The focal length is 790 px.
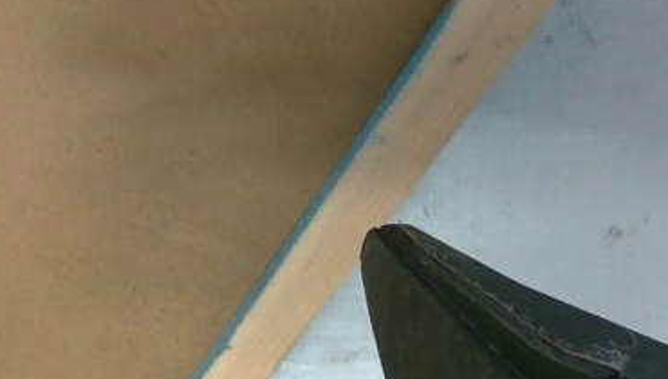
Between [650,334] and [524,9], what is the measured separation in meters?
0.090

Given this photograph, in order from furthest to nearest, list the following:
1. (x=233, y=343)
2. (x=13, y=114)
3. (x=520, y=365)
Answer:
(x=233, y=343), (x=13, y=114), (x=520, y=365)

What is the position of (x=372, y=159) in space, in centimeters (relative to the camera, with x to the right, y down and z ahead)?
(0.8, -0.7, 18.5)

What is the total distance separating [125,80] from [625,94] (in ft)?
0.360

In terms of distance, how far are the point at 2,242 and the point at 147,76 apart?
6.9cm

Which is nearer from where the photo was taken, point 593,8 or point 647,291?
point 593,8

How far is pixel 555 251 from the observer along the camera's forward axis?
0.200m

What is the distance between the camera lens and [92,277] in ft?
0.683

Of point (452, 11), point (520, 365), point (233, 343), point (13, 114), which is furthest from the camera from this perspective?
point (233, 343)

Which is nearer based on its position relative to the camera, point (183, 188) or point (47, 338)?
point (183, 188)

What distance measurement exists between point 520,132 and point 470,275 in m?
0.079

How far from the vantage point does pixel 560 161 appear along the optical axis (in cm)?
18.9

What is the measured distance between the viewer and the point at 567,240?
0.651 feet

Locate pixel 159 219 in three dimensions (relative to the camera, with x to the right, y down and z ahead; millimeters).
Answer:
(-44, 8, 198)

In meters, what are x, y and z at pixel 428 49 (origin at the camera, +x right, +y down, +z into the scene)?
(0.019, -0.030, 0.172)

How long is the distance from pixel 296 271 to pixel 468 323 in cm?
9.9

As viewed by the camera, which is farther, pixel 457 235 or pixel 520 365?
pixel 457 235

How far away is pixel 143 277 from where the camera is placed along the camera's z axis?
206 mm

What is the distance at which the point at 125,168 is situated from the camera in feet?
0.631

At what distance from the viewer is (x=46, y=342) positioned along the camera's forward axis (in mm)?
220

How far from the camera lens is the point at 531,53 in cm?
17.8

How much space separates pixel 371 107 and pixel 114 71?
0.060m

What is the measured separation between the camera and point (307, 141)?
0.612ft
